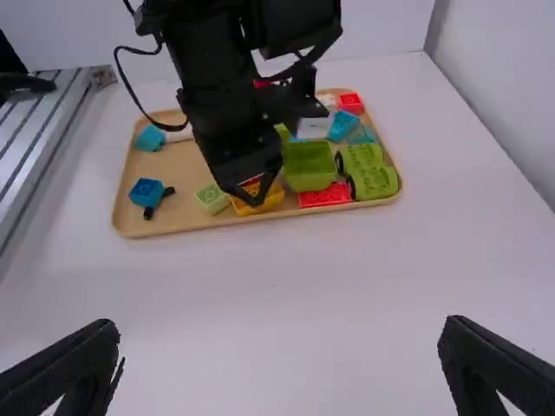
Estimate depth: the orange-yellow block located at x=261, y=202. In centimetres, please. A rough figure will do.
Estimated at 37cm.
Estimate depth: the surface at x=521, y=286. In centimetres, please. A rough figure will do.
Estimated at 35cm.
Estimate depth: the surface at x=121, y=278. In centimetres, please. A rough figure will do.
Estimated at 39cm.
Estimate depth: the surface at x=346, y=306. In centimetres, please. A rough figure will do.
Estimated at 35cm.
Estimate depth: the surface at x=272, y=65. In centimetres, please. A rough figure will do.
Estimated at 69cm.
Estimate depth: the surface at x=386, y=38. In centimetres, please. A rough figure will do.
Estimated at 67cm.
